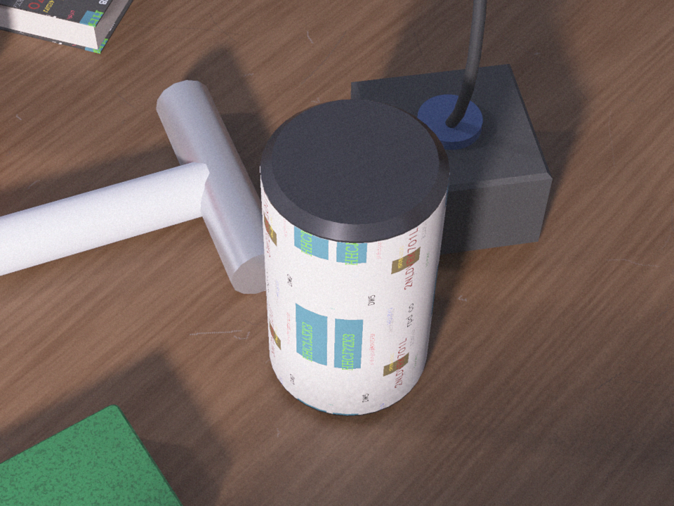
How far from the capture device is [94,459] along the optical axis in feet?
1.55

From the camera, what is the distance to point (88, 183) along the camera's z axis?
0.59 metres

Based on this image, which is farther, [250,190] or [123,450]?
[250,190]

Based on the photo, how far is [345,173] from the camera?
17.01 inches

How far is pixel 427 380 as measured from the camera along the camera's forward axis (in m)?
0.53

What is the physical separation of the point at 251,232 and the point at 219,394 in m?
0.07

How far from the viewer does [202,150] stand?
1.859 ft

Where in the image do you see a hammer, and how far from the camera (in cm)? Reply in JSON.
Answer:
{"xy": [157, 199], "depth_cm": 55.3}

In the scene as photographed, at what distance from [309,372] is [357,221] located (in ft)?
0.30

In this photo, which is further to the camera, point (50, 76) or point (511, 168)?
point (50, 76)

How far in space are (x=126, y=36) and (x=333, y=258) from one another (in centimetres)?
27.1

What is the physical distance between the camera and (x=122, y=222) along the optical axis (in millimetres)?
550

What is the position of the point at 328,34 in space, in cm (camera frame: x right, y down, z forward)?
(-0.5, -11.3, 65.2)

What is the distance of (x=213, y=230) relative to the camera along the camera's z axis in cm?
55.0

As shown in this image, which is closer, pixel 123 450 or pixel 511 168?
pixel 123 450

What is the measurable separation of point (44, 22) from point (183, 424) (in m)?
0.24

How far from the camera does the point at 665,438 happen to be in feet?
1.67

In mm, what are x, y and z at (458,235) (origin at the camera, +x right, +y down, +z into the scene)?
(53, -8, 554)
